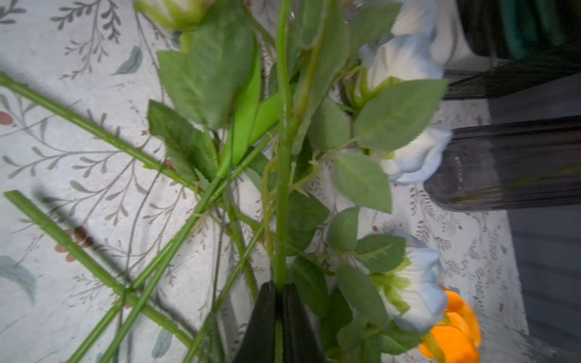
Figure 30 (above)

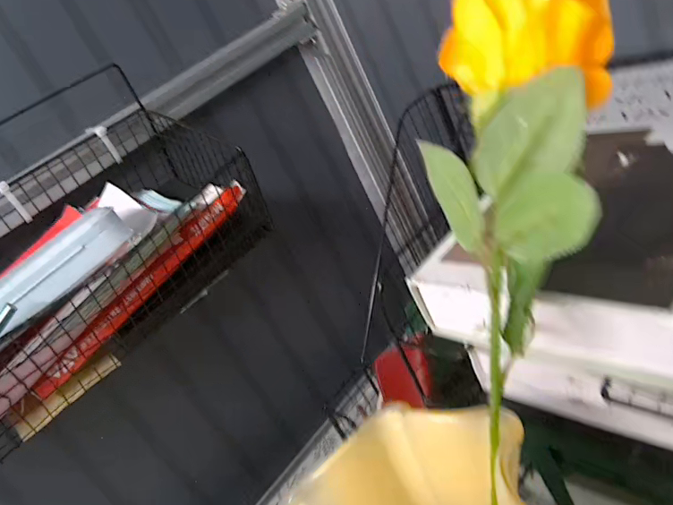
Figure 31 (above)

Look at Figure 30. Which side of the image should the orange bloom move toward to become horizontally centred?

left

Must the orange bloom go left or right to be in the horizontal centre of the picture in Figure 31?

left

